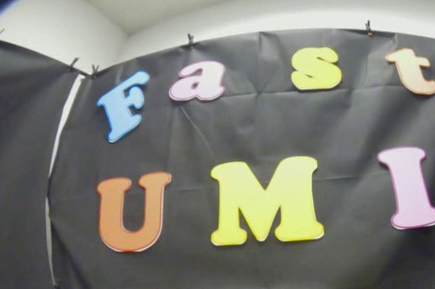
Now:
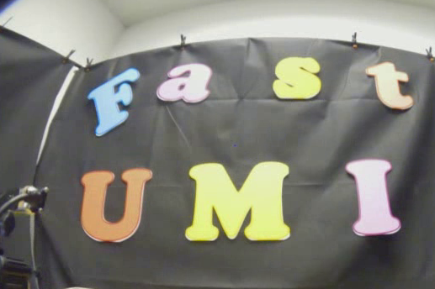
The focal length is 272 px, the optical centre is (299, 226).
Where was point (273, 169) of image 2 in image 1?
[301, 163]
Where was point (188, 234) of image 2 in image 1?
[215, 239]
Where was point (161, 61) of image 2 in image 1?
[170, 62]
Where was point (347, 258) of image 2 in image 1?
[386, 254]
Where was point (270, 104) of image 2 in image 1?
[290, 97]
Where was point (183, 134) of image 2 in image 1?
[201, 134]
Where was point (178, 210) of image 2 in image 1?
[202, 214]
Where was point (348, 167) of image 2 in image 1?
[381, 157]
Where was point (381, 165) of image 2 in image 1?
[415, 153]
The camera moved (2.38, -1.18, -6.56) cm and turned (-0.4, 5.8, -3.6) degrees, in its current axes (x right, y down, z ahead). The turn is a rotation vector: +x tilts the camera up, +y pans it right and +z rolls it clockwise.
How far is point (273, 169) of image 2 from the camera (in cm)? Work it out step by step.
Same point in image 1: (301, 163)
Lens distortion: too large to triangulate
Depth ≈ 88.9 cm
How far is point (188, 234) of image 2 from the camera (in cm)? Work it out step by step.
Same point in image 1: (215, 239)
Lens distortion: too large to triangulate
Depth ≈ 83.5 cm
